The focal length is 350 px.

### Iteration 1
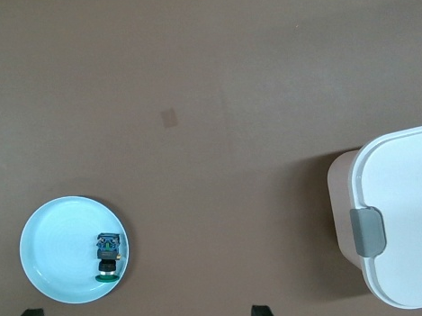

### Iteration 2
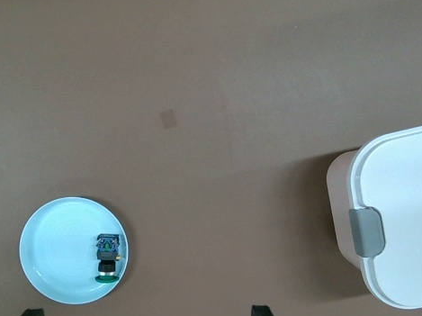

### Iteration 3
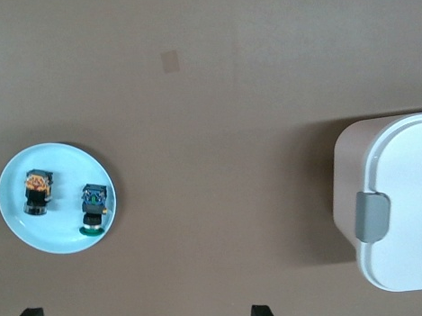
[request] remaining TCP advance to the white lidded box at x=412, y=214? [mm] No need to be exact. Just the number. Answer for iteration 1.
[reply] 282
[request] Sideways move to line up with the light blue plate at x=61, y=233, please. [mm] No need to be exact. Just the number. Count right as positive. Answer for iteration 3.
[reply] -173
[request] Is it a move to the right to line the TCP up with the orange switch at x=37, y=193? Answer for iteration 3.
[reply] no
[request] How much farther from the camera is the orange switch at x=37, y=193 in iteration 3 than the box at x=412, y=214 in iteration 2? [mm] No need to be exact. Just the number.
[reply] 82
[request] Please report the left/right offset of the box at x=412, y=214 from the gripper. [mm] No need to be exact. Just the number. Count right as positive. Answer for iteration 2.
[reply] 320
